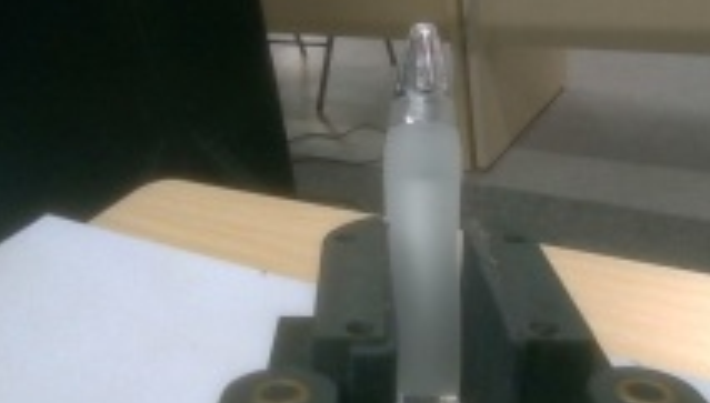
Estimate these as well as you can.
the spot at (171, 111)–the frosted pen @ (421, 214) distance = 103.9 centimeters
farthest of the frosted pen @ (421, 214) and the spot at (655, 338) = the spot at (655, 338)
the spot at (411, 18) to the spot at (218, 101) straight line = 75.3 centimeters
